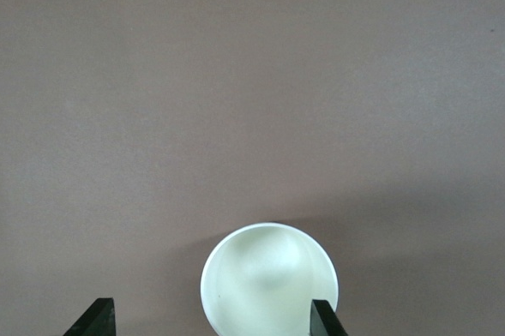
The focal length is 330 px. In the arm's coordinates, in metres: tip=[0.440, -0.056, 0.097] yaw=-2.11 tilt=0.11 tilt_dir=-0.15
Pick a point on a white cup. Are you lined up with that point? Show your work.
White cup: pixel (263, 273)
Spot straight below the gripper: (221, 285)
Offset right in the picture ≈ 0.031 m
Offset up in the picture ≈ -0.003 m
Picture right, in the arm's axes = (cos(yaw), sin(yaw)) = (cos(-2.11), sin(-2.11)) = (-0.513, -0.858)
Picture up, in the arm's axes = (-sin(yaw), cos(yaw)) = (0.858, -0.513)
Move = offset right × picture right + offset up × picture up = 0.031 × (-0.513, -0.858) + (-0.003) × (0.858, -0.513) = (-0.018, -0.025) m
Goal = tip + move = (0.440, -0.056) + (-0.018, -0.025) = (0.422, -0.081) m
Distance to move = √((-0.018)² + (-0.025)²) = 0.031 m
Lined up (within 0.02 m)? 0.031 ≥ 0.02, so no
